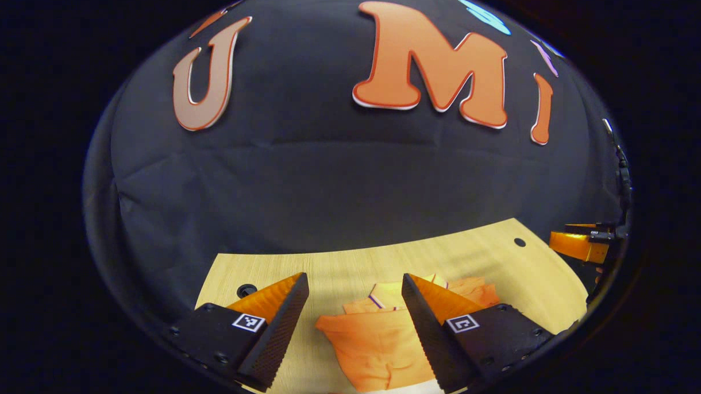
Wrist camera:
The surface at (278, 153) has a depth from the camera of 13 inches.
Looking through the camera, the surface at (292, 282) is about 5 inches away.
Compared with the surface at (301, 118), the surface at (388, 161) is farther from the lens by 2 inches.
